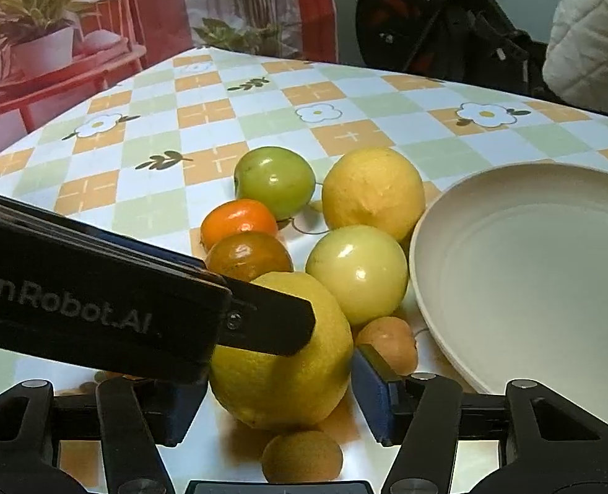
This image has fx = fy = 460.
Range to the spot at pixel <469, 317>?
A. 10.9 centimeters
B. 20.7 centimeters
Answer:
B
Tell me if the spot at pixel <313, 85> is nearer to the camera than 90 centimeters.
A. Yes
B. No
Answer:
A
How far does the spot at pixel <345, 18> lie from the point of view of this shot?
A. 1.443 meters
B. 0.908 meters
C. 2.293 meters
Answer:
A
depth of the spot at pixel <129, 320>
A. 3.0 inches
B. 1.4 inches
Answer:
A
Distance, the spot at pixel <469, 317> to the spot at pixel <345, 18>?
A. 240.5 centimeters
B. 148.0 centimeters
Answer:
B
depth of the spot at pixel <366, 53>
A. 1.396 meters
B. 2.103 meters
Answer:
A
